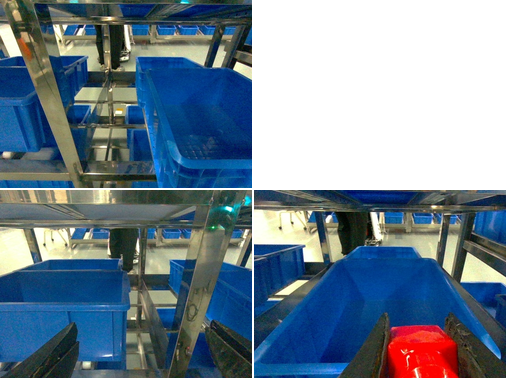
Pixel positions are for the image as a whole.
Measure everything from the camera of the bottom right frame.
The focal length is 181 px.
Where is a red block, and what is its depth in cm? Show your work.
Location: (421, 351)
Opposite edges: (388, 351), (457, 351)
Size in the image = 457 - 388 = 69 px
Physical size ≈ 2.8 cm
Depth = focal length · physical size / size in the image = 181 · 2.8 / 69 = 7.3 cm
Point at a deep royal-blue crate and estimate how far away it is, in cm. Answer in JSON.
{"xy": [366, 298], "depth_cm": 66.2}
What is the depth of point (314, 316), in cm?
38.0
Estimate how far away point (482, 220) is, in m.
0.90
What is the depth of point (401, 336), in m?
0.08
